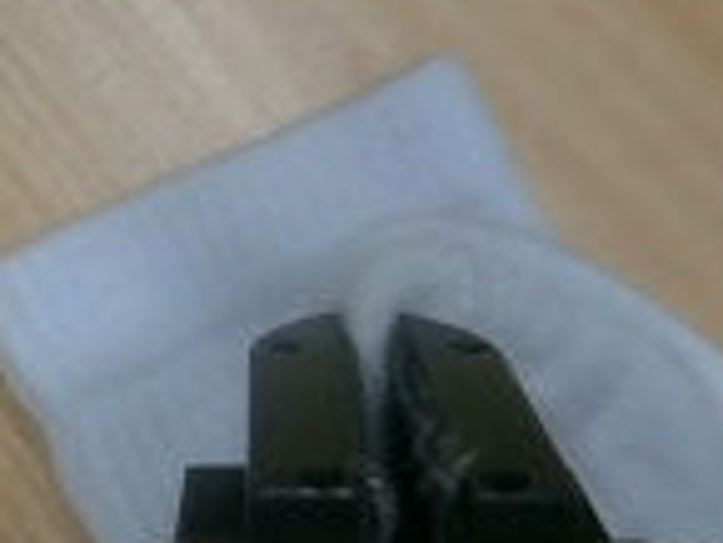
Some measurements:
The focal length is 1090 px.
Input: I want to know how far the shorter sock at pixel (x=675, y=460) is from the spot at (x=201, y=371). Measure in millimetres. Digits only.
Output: 58
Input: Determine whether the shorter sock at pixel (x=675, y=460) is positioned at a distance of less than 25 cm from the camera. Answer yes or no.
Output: yes
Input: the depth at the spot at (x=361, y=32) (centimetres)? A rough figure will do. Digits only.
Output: 16
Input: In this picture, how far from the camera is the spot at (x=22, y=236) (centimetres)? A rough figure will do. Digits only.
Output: 14
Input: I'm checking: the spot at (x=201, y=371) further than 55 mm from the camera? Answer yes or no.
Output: yes
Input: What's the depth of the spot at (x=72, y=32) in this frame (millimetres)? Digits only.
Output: 148
